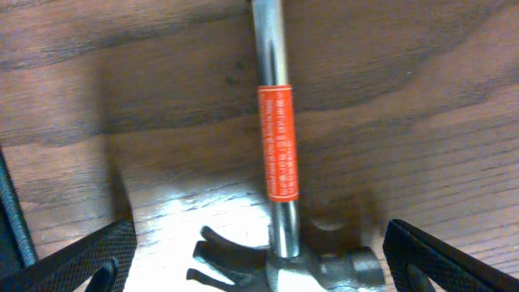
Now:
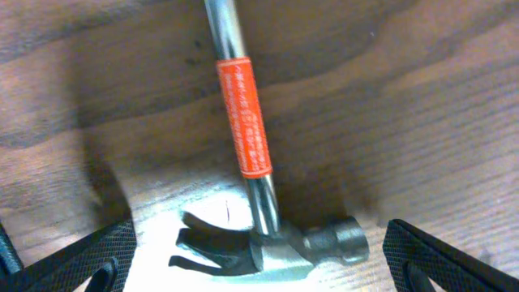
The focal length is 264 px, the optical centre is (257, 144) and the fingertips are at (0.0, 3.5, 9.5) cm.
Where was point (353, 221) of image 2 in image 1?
[370, 253]
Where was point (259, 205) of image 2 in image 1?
[282, 229]
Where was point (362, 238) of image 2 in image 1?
[378, 271]
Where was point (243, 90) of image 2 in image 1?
[281, 116]
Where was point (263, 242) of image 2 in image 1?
[282, 265]
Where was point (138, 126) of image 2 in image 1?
[170, 137]
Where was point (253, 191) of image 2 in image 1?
[277, 214]
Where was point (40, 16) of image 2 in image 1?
[93, 24]
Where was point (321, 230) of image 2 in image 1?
[338, 258]
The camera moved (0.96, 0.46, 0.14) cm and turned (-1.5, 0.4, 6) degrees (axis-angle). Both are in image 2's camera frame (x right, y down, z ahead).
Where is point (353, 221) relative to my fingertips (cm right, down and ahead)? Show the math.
Match in image 1: (370, 253)
Lens distortion: small
Corrected for the turn = (370, 253) rotated by (1.5, -0.4, -6) degrees = (377, 233)
Shift in x = 377 - 353 = 24 px
Pixels from centre = 377 - 257 = 120 px
Depth = (focal length * move right - pixels from centre * move ahead) / shift = (264 * 0.96 - 120 * 0.14) / 24 = (253.44 - 16.8) / 24 = 236.64 / 24 = 9.9 cm
Right of the camera = (x - centre x) * depth / focal length = (353 - 257) * 9.9 / 264 = 3.6 cm
Down from the camera = (y - centre y) * depth / focal length = (221 - 144) * 9.9 / 264 = 2.9 cm
Offset = (right, down, depth) - fingertips = (3.6, 2.9, 9.9) - (0.0, 3.5, 9.5) = (3.6, -0.6, 0.4) cm
Between the fingers? maybe
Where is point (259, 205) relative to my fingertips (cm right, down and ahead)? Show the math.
Match in image 1: (282, 229)
Lens distortion: small
Corrected for the turn = (282, 229) rotated by (1.5, -0.4, -6) degrees = (288, 218)
Shift in x = 288 - 259 = 29 px
Pixels from centre = 288 - 257 = 31 px
Depth = (focal length * move right - pixels from centre * move ahead) / shift = (264 * 0.96 - 31 * 0.14) / 29 = (253.44 - 4.34) / 29 = 249.1 / 29 = 8.6 cm
Right of the camera = (x - centre x) * depth / focal length = (259 - 257) * 8.6 / 264 = 0.1 cm
Down from the camera = (y - centre y) * depth / focal length = (205 - 144) * 8.6 / 264 = 2.0 cm
Offset = (right, down, depth) - fingertips = (0.1, 2.0, 8.6) - (0.0, 3.5, 9.5) = (0.1, -1.5, -0.9) cm
Between the fingers? maybe
